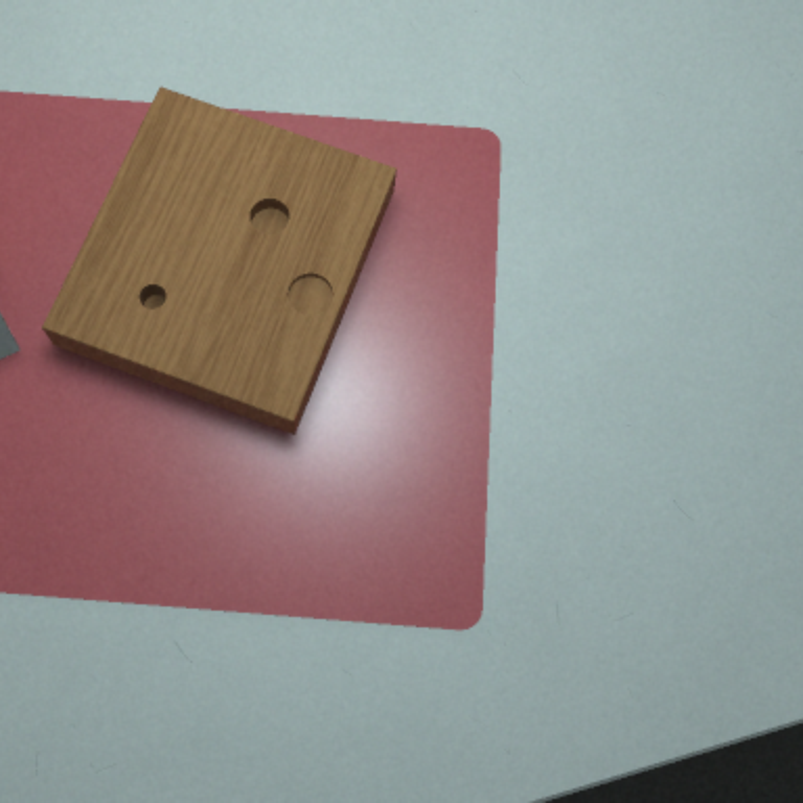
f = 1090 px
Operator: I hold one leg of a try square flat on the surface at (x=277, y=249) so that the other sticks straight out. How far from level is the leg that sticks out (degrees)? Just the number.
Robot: 90
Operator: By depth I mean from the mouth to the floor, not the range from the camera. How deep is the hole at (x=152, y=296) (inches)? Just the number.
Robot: 0.6
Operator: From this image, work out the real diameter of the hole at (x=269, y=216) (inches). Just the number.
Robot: 0.8
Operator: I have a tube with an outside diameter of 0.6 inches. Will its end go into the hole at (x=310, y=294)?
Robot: yes
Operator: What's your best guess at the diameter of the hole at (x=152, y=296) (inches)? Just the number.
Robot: 0.5
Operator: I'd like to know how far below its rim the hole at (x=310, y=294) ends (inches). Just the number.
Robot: 0.2
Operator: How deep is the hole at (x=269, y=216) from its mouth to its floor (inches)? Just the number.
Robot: 0.5
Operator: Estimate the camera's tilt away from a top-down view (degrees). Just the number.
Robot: 17
